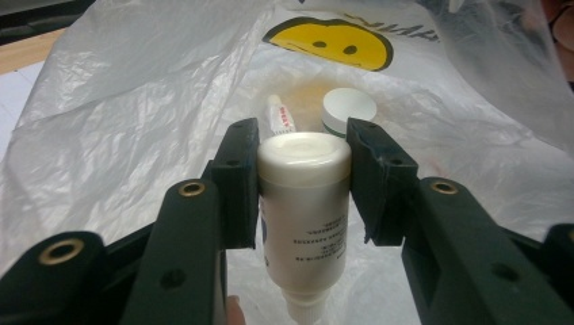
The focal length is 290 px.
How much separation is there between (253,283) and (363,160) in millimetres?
129

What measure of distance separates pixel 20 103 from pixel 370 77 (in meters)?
0.336

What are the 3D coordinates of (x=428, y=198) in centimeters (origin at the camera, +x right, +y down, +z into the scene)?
(3.1, 0.8, 6.4)

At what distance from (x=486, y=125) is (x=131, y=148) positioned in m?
0.315

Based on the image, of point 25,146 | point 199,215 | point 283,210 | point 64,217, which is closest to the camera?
point 199,215

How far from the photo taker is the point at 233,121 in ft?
0.858

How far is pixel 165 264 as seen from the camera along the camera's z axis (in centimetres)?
4.9

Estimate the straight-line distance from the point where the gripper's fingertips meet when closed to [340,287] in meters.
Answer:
0.115

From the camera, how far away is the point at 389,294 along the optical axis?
182 mm

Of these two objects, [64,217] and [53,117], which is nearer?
[64,217]

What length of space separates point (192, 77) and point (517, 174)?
0.306 metres

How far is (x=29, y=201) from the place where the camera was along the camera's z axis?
0.657ft

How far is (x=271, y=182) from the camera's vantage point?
0.086 meters

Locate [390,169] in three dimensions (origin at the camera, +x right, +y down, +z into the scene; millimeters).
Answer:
(24, 2, 69)

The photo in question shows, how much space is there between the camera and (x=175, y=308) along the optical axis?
42mm

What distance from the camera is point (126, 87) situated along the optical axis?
273mm

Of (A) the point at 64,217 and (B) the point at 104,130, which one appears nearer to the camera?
(A) the point at 64,217

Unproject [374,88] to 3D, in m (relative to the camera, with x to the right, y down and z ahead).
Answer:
(0.090, -0.077, 0.305)

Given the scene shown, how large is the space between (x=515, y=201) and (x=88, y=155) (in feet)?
1.104

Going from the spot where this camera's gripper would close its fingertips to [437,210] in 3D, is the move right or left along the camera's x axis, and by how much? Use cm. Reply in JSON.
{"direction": "right", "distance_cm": 2.6}

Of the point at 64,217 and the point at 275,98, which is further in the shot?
the point at 275,98

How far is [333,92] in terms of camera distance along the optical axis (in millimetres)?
220

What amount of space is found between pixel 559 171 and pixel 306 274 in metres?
0.276

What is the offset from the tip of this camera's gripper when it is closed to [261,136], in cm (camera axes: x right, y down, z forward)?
(-2.7, -1.8, 14.6)

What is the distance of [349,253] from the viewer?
196 millimetres

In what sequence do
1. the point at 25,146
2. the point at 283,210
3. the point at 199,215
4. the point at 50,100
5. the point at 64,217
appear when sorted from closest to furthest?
the point at 199,215 < the point at 283,210 < the point at 64,217 < the point at 25,146 < the point at 50,100

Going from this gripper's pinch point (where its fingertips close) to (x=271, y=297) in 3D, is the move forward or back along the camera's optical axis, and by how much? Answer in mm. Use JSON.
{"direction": "forward", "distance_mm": 68}
